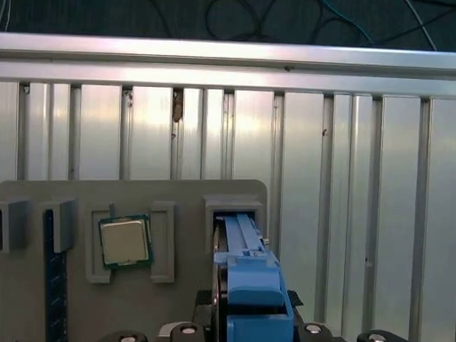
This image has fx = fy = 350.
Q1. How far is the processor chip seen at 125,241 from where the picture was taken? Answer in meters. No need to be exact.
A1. Approx. 0.26 m.

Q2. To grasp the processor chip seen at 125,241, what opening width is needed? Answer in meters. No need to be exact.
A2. Approx. 0.03 m.

